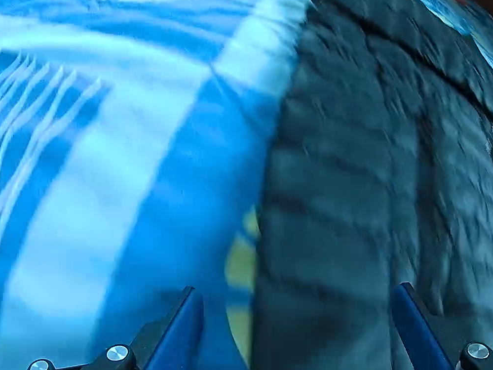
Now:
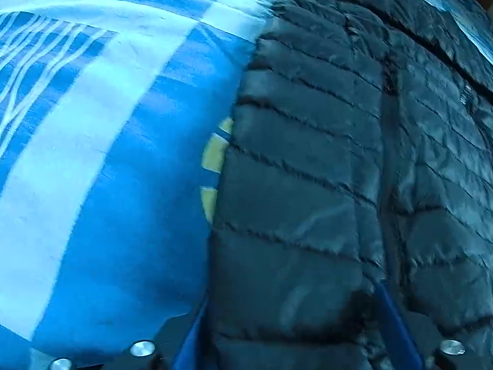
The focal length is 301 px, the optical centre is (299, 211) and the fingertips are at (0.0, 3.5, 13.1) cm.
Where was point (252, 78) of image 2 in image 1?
[279, 161]
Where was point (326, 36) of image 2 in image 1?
[358, 90]
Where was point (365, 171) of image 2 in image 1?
[401, 280]
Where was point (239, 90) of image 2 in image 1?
[264, 176]
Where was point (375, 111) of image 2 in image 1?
[412, 192]
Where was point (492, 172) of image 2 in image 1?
out of view
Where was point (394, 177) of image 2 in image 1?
[428, 281]
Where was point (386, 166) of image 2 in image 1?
[422, 269]
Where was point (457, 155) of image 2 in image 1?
[486, 226]
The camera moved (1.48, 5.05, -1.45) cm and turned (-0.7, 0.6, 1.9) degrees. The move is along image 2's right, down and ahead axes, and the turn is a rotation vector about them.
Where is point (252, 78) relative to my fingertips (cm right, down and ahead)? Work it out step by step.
Match in image 1: (279, 161)
Lens distortion: too large to triangulate
Estimated depth ≈ 15.7 cm
Right of the camera ≈ -2.6 cm
Down from the camera ≈ -7.5 cm
From the fingertips = (right, down, depth) − fingertips = (-2.6, -7.5, 15.7) − (0.0, 3.5, 13.1) = (-2.6, -11.0, 2.6) cm
Between the fingers? no
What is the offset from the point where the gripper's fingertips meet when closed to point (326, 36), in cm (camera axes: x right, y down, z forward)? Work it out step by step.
Match in image 1: (358, 90)
Lens distortion: too large to triangulate
Estimated depth ≈ 20.7 cm
Right of the camera ≈ 2.1 cm
Down from the camera ≈ -13.7 cm
From the fingertips = (right, down, depth) − fingertips = (2.1, -13.7, 20.7) − (0.0, 3.5, 13.1) = (2.1, -17.2, 7.6) cm
Between the fingers? no
